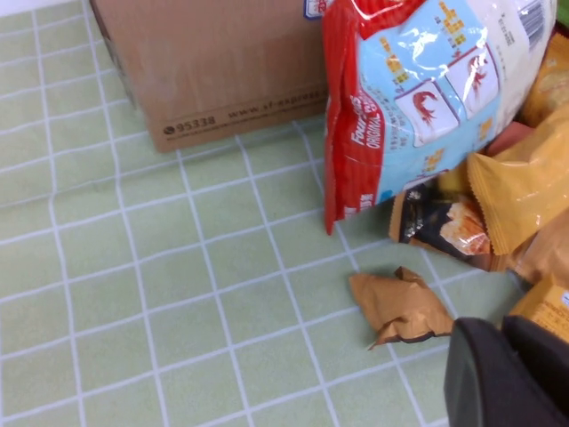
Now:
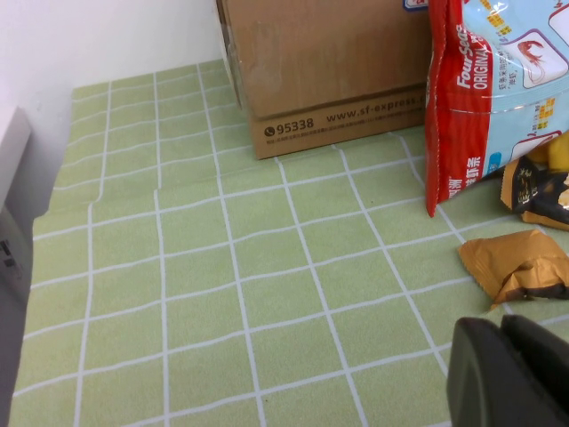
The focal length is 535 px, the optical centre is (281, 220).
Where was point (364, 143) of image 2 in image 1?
[268, 135]
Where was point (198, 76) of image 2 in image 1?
[85, 20]
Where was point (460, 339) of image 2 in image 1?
on the gripper
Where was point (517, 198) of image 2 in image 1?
[404, 230]
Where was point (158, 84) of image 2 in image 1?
[40, 30]
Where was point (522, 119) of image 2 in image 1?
[411, 168]
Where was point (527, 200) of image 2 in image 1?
[412, 233]
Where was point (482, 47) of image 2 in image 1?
[375, 116]
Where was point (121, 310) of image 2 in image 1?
[31, 349]
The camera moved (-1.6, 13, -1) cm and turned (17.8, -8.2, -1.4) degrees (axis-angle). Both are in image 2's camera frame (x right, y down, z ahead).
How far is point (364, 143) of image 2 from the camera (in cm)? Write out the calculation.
Same point in image 1: (268, 135)
Lens distortion: small
With the camera's turn undone = (268, 135) rotated by (-17.8, 8.2, 1.4) degrees = (346, 303)
Disparity in y = 303 - 143 = 160 px
Pixels from centre = 303 - 220 = 83 px
Depth = (focal length * move down - pixels from centre * move ahead) / disparity = (535 * 13 - 83 * (-1)) / 160 = (6955 - (-83)) / 160 = 7038 / 160 = 44.0 cm
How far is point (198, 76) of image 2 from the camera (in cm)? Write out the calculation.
Same point in image 1: (85, 20)
Lens distortion: small
With the camera's turn undone = (85, 20) rotated by (-17.8, 8.2, 1.4) degrees = (180, 196)
Disparity in y = 196 - 76 = 120 px
Pixels from centre = 196 - 220 = -24 px
Depth = (focal length * move down - pixels from centre * move ahead) / disparity = (535 * 13 - (-24) * (-1)) / 120 = (6955 - 24) / 120 = 6931 / 120 = 57.8 cm
